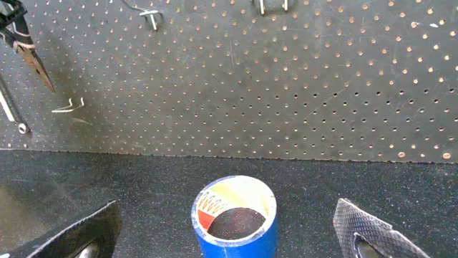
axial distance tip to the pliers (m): 0.293
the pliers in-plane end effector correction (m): 0.320 left / 0.034 up
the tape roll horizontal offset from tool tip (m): 0.008 right
